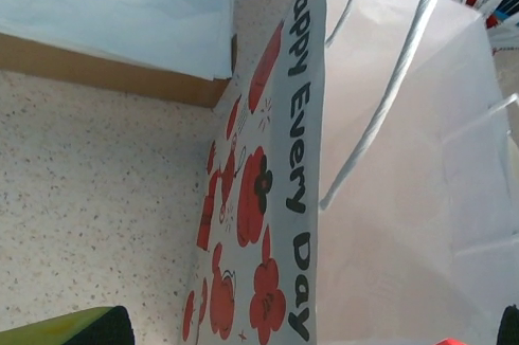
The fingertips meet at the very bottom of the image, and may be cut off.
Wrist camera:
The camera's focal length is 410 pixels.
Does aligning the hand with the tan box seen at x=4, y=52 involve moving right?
nope
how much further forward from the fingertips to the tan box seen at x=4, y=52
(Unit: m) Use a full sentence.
The approach depth from the fingertips to the tan box seen at x=4, y=52 is about 0.277 m.
